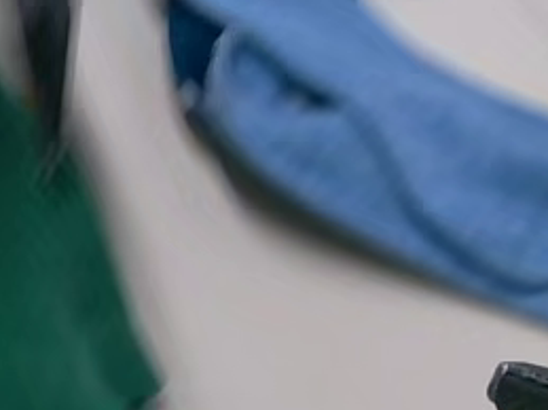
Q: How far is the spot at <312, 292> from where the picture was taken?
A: 0.241 meters
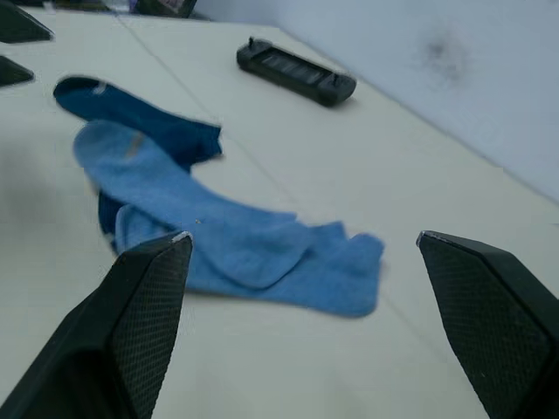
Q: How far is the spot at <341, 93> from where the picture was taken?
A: 0.559 meters
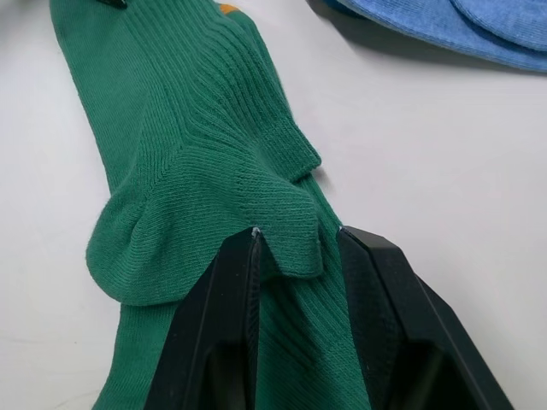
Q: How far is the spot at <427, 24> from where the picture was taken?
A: 0.150 meters
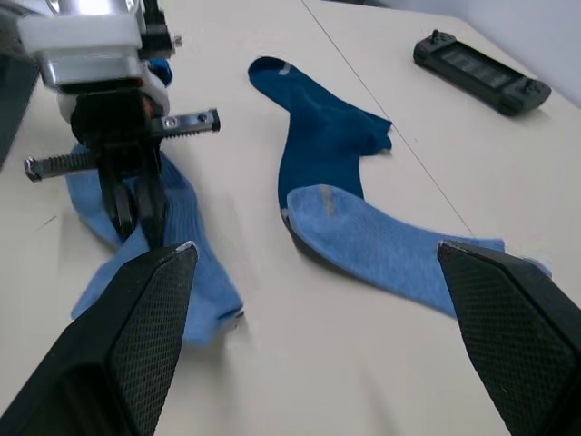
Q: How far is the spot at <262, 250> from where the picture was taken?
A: 0.273 meters
